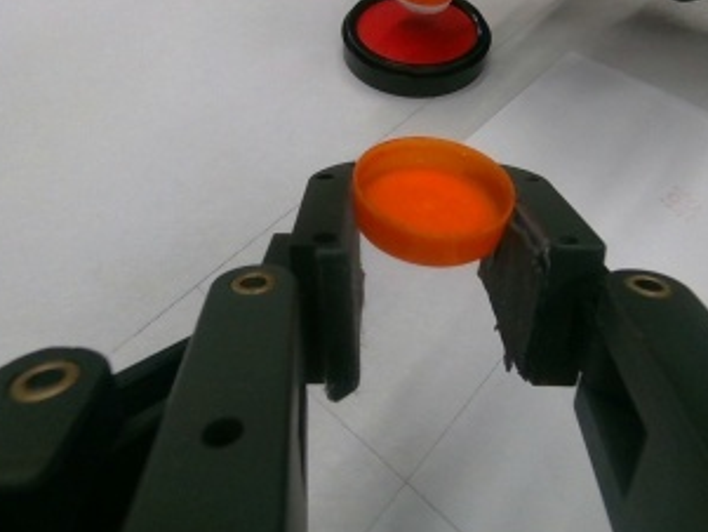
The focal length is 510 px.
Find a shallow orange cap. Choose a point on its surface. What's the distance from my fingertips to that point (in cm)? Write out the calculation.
Where the fingertips would meet: at (410, 234), depth ~ 10.8 cm
Shallow orange cap: at (433, 194), depth ~ 10.9 cm
Ahead = object depth - fingertip depth = 10.9 - 10.8 = 0.1 cm
Right of the fingertips ~ 0.5 cm
Down from the fingertips ~ -0.9 cm
Straight-line distance = sqrt(ahead**2 + right**2 + down**2) = sqrt(0.1**2 + 0.5**2 + (-0.9)**2) = 1.0 cm
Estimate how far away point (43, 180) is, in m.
0.20
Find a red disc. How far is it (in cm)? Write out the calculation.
Position in the image: (417, 38)
Edge pixels: (357, 26), (474, 40)
Apparent span = sqrt((474 - 357)**2 + (40 - 26)**2) = 118 px
Real span ~ 5.4 cm
Depth = focal length * real span / apparent span = 510 * 5.4 / 118 = 23.3 cm
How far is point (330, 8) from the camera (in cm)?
26.4
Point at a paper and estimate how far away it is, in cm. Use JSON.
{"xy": [704, 210], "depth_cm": 19.9}
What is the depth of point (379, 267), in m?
0.18
